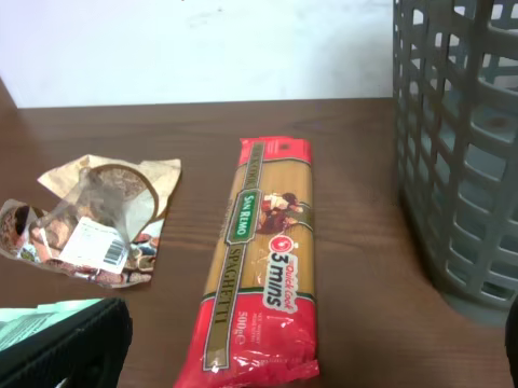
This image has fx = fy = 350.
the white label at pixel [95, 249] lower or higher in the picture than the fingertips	higher
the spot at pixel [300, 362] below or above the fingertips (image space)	below
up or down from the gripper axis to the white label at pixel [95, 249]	down
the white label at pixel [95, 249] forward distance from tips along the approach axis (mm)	182
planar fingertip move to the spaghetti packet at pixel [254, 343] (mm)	left by 27 / down by 113
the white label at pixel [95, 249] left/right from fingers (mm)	left by 176
